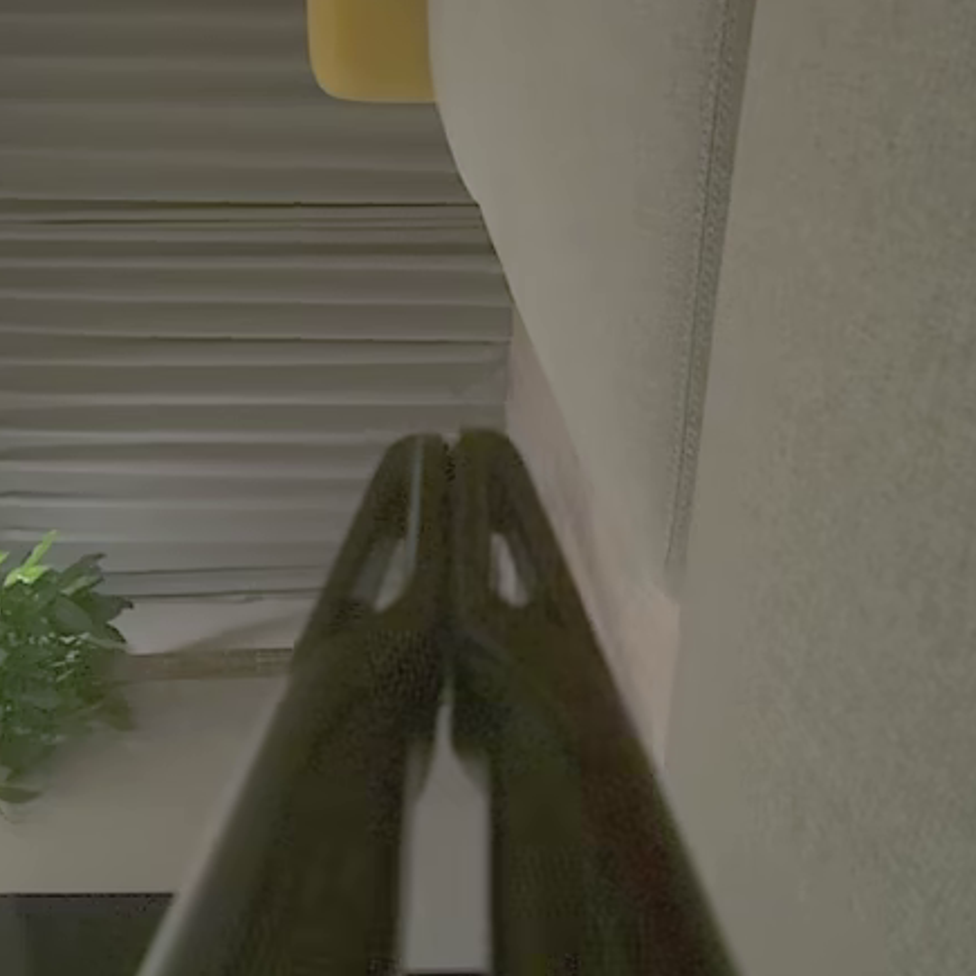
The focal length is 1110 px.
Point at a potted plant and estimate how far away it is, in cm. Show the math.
Location: (19, 663)
Edges: (19, 555), (19, 804)
Size in the image = 804 - 555 = 249 px
Real size ≈ 75.0 cm
Depth = focal length × real size / size in the image = 1110 × 75.0 / 249 = 334.3 cm
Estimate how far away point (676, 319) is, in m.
0.590
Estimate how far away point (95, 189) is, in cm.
377.3
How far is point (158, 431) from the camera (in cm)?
411.2
